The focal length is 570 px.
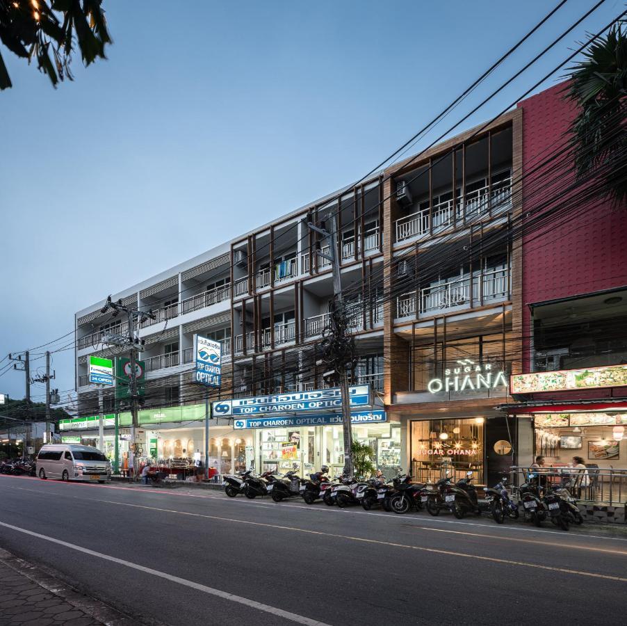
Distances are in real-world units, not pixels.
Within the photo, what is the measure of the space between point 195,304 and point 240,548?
28824 mm

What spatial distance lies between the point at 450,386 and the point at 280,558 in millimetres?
13195

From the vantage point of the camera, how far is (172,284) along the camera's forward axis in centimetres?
3947

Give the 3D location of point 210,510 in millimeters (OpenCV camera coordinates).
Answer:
(-2908, 5572, 15922)

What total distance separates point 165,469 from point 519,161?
897 inches

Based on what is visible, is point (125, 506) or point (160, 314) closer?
point (125, 506)

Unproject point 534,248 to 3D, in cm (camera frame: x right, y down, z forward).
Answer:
(787, -229, 2016)

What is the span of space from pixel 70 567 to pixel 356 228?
2166 cm

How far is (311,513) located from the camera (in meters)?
15.7

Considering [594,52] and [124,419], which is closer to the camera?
[594,52]

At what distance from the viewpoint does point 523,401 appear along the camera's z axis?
18.3m

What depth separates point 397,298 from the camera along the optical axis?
79.3 ft

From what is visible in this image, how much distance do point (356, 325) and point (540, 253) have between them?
8.66 meters

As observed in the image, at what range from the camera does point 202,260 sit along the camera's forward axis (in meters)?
36.4

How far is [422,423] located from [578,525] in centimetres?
968

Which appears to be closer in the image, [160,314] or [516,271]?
[516,271]

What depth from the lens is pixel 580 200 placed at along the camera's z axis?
60.2 ft

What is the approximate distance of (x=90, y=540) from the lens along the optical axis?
1051cm

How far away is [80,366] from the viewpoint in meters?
51.0

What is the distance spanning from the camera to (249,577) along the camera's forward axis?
24.5 ft

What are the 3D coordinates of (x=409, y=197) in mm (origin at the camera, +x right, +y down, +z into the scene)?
(4292, -5166, 25375)

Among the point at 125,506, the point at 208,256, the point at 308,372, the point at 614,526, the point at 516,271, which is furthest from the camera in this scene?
the point at 208,256

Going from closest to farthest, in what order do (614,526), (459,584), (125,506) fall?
1. (459,584)
2. (614,526)
3. (125,506)
